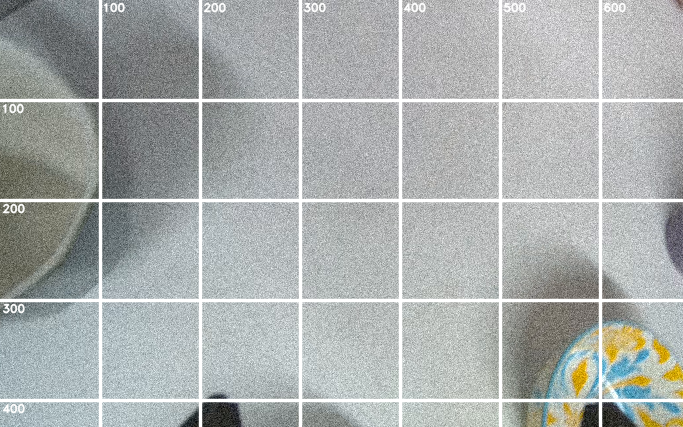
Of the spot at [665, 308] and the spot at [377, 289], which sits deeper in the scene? The spot at [665, 308]
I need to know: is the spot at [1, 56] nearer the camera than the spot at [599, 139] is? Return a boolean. True
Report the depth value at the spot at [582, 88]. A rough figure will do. 34 cm
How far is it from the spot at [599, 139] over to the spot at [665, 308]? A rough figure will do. 14 cm
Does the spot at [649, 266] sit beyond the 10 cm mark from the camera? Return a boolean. True
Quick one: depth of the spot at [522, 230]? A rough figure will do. 31 cm
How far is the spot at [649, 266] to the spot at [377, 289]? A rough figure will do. 23 cm
